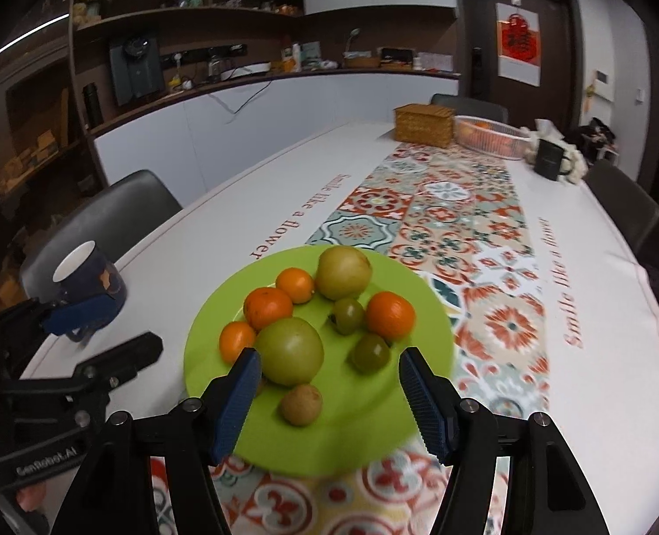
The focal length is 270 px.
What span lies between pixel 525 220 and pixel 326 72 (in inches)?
68.83

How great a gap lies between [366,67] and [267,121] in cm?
87.2

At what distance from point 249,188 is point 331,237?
25.5 cm

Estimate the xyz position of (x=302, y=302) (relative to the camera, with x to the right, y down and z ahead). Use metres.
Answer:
(-0.024, 0.031, 0.239)

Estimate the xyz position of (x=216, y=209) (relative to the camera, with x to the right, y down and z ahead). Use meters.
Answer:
(-0.200, -0.104, 0.442)

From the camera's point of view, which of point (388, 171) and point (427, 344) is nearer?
point (427, 344)

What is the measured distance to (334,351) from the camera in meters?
0.208

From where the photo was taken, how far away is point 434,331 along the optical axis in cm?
19.7

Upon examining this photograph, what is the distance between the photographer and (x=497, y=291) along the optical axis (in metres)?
0.245

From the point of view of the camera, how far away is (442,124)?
0.604 meters

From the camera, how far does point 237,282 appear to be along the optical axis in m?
0.259

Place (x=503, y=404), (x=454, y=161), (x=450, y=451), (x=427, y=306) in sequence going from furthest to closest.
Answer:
1. (x=454, y=161)
2. (x=427, y=306)
3. (x=503, y=404)
4. (x=450, y=451)

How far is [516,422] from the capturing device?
2.55 inches

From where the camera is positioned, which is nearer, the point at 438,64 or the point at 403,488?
the point at 403,488

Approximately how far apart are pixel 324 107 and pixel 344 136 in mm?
1115

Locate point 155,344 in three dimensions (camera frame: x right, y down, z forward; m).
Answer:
(-0.090, 0.039, 0.114)

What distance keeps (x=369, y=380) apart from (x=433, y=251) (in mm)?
182

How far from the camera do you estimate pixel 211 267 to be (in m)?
0.315

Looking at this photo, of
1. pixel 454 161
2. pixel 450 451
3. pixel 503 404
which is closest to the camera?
pixel 450 451

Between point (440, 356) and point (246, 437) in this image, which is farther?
point (440, 356)

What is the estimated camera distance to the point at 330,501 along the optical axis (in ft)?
0.401

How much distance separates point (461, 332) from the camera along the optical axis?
0.214m

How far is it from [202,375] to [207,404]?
0.421 ft
